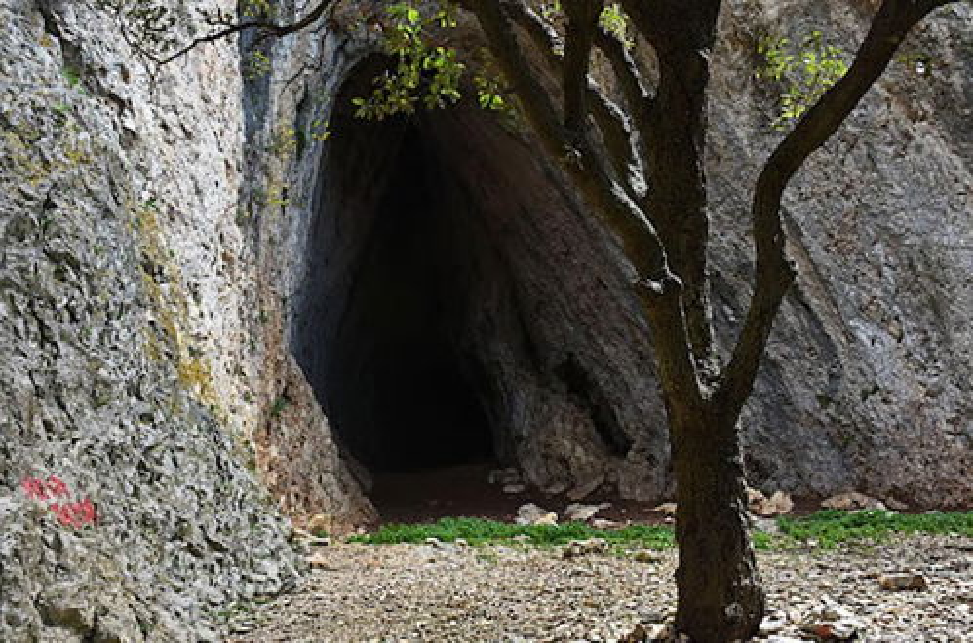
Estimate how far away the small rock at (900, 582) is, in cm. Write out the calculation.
Edges: (878, 582), (927, 581)
Physical size: about 36.8 cm
Size in pixels = sqrt((927 - 878)^2 + (582 - 581)^2) = 49 px
Focal length: about 840 px
Depth = focal length * physical size / size in pixels = 840 * 36.8 / 49 = 630.9 cm
